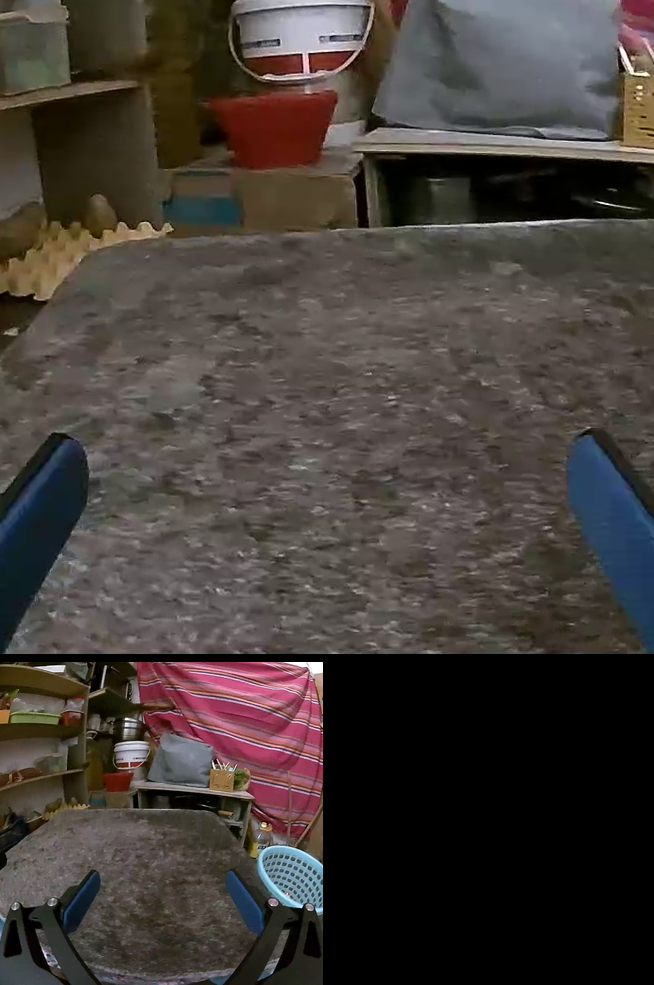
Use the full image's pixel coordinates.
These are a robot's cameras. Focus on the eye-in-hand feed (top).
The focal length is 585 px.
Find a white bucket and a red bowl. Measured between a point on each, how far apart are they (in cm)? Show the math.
White bucket: at (300, 23), depth ≈ 109.6 cm
Red bowl: at (272, 129), depth ≈ 97.8 cm
Difference across the image ≈ 25.7 cm
Depth difference = 109.6 − 97.8 = 11.8 cm
Total distance = √(difference across the image² + depth difference²) = √(25.7² + 11.8²) = 28.3 cm
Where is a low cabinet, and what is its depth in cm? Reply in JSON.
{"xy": [558, 155], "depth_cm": 89.3}
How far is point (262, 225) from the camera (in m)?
0.960
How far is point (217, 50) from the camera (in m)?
1.219
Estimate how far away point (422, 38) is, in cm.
108.0
